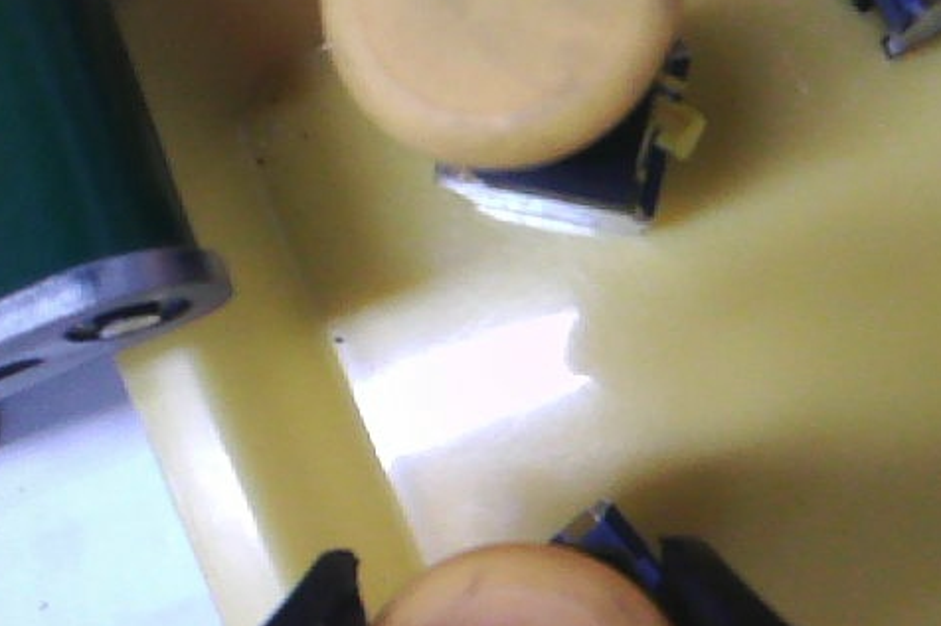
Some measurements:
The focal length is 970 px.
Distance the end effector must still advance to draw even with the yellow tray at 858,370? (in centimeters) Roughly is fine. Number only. 6
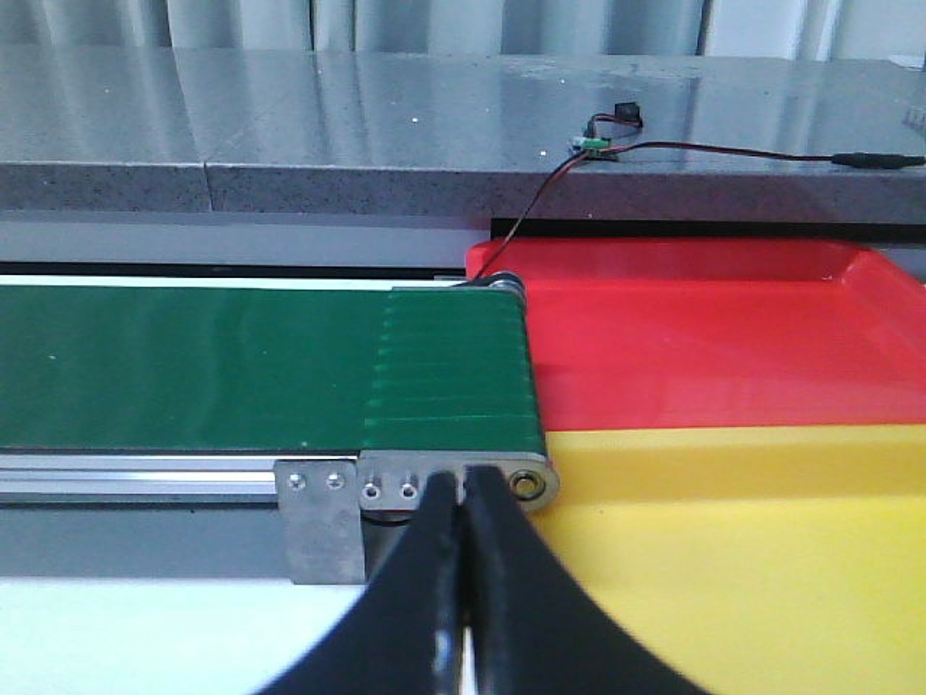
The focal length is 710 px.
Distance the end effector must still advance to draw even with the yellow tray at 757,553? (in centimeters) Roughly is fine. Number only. 18
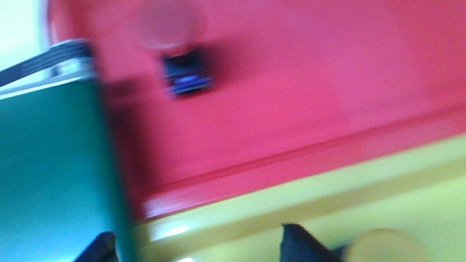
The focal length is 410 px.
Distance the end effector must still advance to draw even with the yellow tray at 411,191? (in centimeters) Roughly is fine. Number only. 15
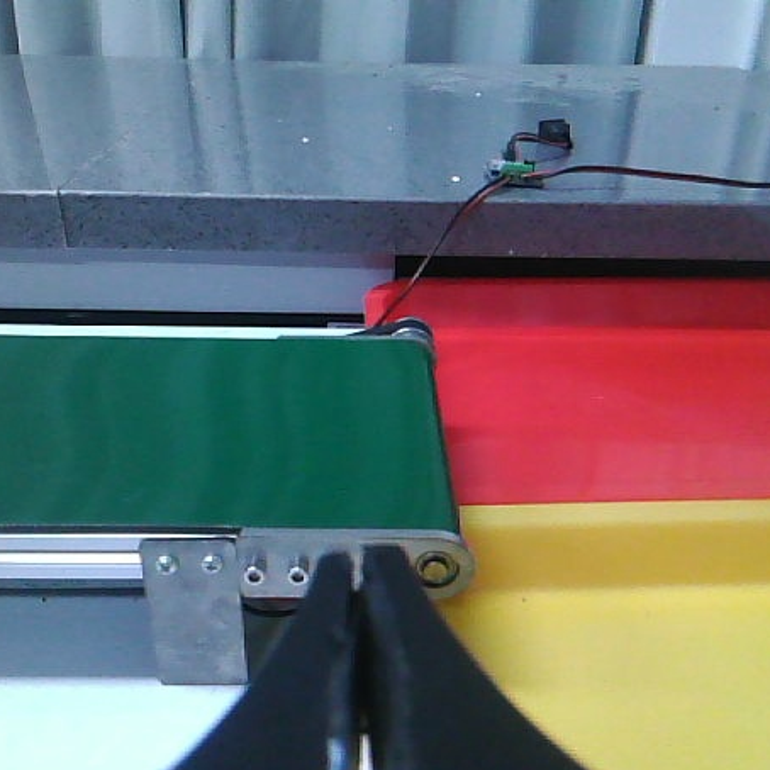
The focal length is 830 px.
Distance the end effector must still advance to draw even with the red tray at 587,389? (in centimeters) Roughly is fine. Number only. 39
